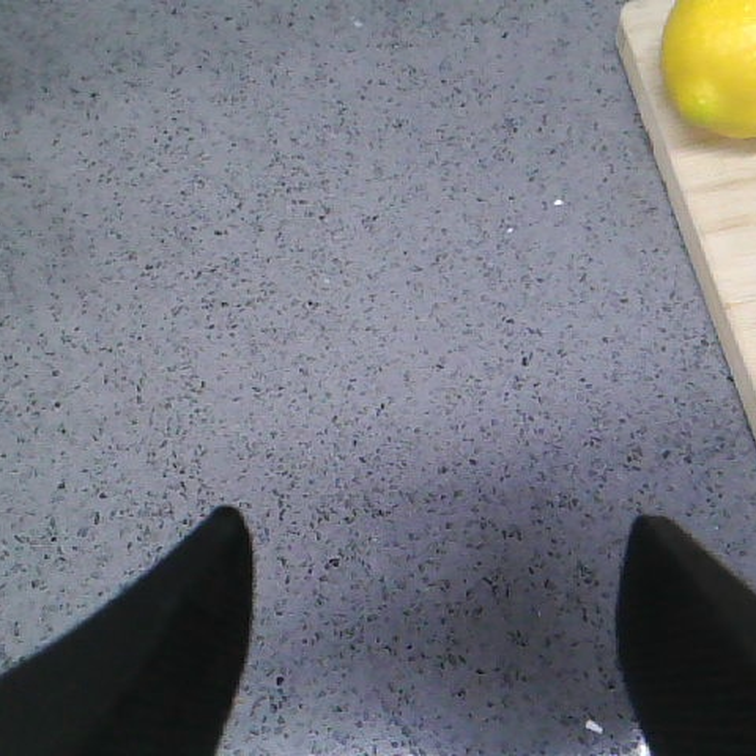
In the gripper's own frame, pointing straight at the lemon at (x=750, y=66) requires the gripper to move up.
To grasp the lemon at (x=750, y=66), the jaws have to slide right.
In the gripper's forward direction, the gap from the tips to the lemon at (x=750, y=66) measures 18.3 centimeters.
